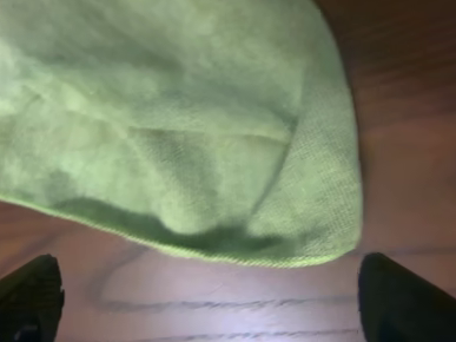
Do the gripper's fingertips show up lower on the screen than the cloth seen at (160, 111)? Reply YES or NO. YES.
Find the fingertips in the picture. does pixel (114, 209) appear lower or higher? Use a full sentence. Pixel (114, 209) is higher in the picture.
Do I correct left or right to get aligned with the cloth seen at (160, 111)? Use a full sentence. Relative to the gripper, the cloth seen at (160, 111) is on the left.
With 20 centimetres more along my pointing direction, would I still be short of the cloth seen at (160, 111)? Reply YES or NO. NO
